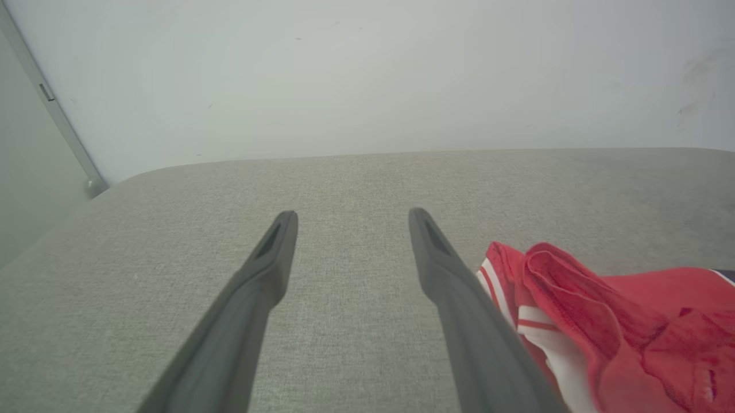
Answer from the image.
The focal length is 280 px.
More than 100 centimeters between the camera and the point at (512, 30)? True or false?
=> False.
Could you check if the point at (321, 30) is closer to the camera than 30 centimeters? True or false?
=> False.
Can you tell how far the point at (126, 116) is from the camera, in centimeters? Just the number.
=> 62
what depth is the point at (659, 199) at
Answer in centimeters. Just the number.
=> 31
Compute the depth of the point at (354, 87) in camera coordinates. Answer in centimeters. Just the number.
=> 58
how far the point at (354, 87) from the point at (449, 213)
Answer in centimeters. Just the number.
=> 39
